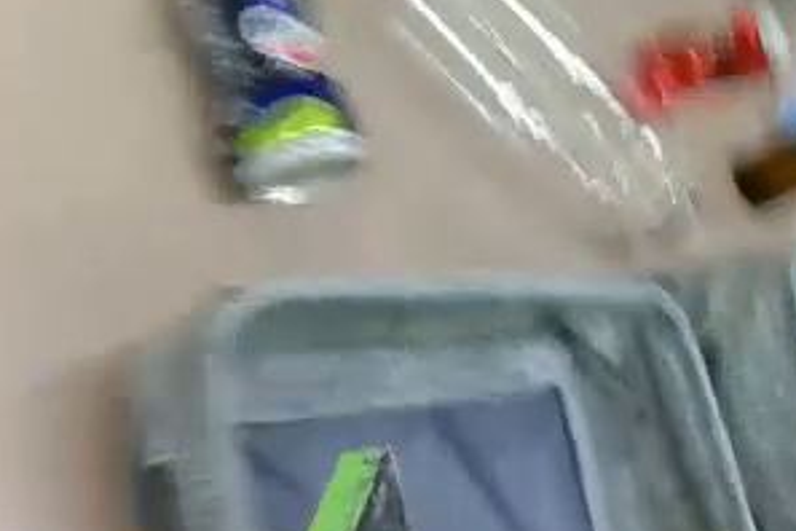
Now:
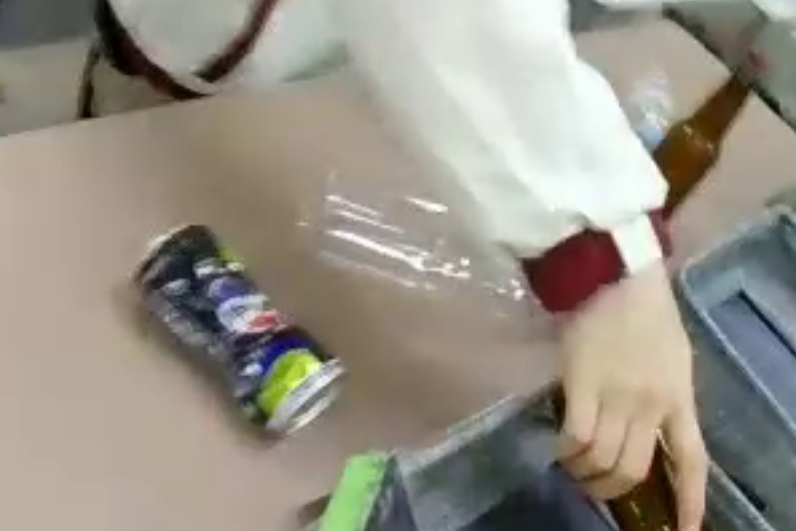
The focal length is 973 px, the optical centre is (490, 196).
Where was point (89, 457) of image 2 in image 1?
[15, 106]
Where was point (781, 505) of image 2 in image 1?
out of view
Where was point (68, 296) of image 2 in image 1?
out of view
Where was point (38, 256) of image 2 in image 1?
out of view
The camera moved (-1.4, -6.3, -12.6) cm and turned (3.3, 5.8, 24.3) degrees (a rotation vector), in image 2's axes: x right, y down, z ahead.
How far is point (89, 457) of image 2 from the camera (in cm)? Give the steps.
In image 1: (15, 106)
Lens distortion: too large to triangulate
Estimated depth ≈ 47.4 cm
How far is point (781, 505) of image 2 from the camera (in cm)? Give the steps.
In image 1: out of view, so can't triangulate
Estimated depth ≈ 64.0 cm
